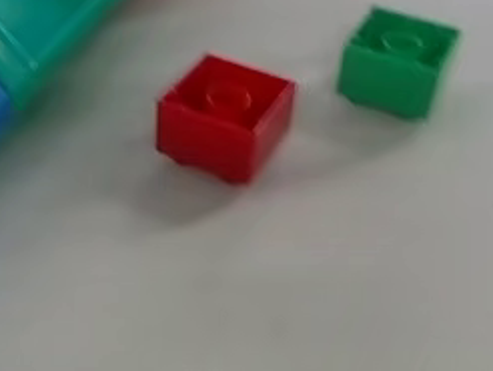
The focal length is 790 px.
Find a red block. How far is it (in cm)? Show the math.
Location: (225, 117)
Endpoints: (162, 99), (280, 138)
Span in the image = sqrt((280 - 162)^2 + (138 - 99)^2) = 124 px
Physical span: about 3.5 cm
Depth = focal length * physical span / span in the image = 790 * 3.5 / 124 = 22.3 cm
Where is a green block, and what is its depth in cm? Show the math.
Location: (397, 53)
Endpoints: (344, 49), (439, 76)
Span in the image = sqrt((439 - 344)^2 + (76 - 49)^2) = 99 px
Physical span: about 2.9 cm
Depth = focal length * physical span / span in the image = 790 * 2.9 / 99 = 23.1 cm
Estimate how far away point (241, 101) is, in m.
0.222
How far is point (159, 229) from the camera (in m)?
0.207
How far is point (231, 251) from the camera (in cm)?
20.2
